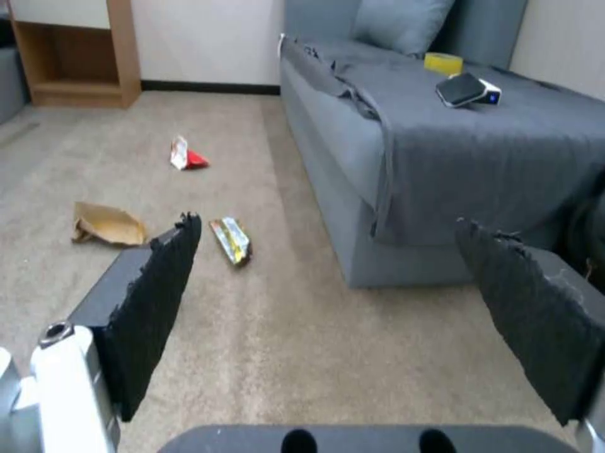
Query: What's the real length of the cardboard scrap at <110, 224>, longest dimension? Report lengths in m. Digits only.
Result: 0.161
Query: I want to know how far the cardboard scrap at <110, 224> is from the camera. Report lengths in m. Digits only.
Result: 0.740
